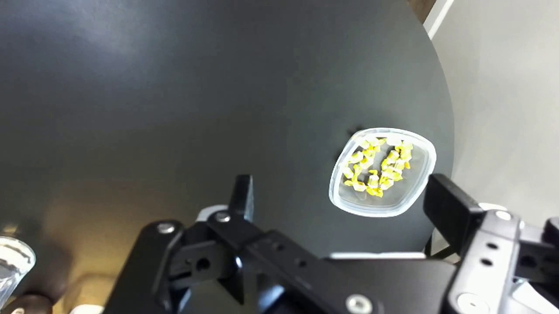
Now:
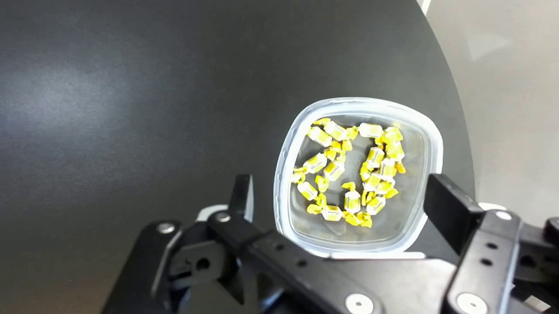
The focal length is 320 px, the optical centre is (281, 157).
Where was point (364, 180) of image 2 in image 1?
[383, 170]
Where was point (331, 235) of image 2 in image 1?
[356, 199]
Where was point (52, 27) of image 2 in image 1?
[212, 66]
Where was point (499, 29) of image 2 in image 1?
[505, 45]
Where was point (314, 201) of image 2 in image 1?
[350, 179]
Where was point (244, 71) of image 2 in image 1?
[323, 99]
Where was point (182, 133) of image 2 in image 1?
[278, 133]
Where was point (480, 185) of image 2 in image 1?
[460, 163]
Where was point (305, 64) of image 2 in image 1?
[361, 97]
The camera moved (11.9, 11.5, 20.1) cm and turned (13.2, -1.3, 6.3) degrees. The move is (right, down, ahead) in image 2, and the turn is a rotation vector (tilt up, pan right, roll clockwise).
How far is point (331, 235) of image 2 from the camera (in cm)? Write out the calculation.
Match in image 1: (356, 199)
Lens distortion: small
Corrected for the turn = (356, 199) rotated by (-13.2, 1.3, -6.3) degrees = (377, 268)
Parallax in x = 377 - 331 = 46 px
Pixels from centre = 377 - 281 = 96 px
Depth = (focal length · move right - pixels from centre · move ahead) / parallax = (320 · 11.9 - 96 · 20.1) / 46 = (3808 - 1929.6) / 46 = 1878.4 / 46 = 40.8 cm
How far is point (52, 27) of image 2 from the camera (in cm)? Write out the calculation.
Match in image 1: (212, 66)
Lens distortion: small
Corrected for the turn = (212, 66) rotated by (-13.2, 1.3, -6.3) degrees = (217, 149)
Parallax in x = 217 - 52 = 165 px
Pixels from centre = 217 - 281 = -64 px
Depth = (focal length · move right - pixels from centre · move ahead) / parallax = (320 · 11.9 - (-64) · 20.1) / 165 = (3808 - (-1286.4)) / 165 = 5094.4 / 165 = 30.9 cm
